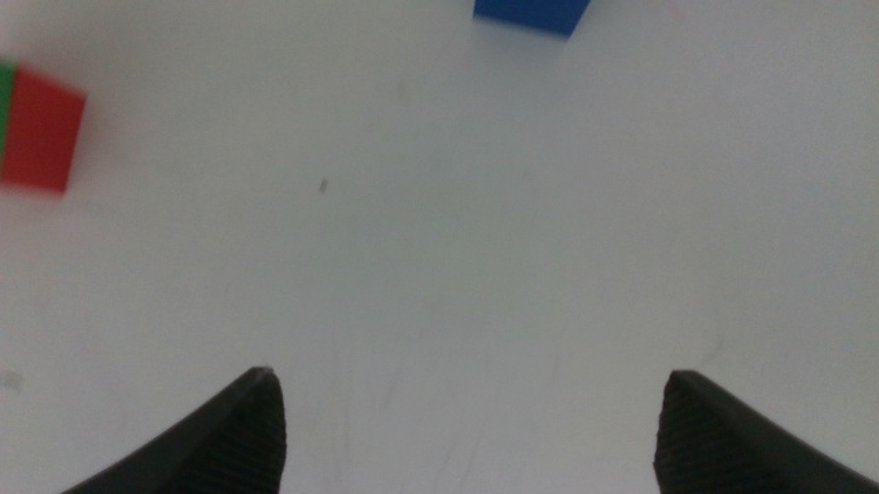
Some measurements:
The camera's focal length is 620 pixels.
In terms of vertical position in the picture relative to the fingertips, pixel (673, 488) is further down.
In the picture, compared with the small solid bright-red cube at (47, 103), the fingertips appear lower.
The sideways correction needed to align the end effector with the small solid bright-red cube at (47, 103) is 19.0 centimetres left.
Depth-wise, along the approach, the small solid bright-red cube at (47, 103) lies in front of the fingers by 19.3 centimetres.
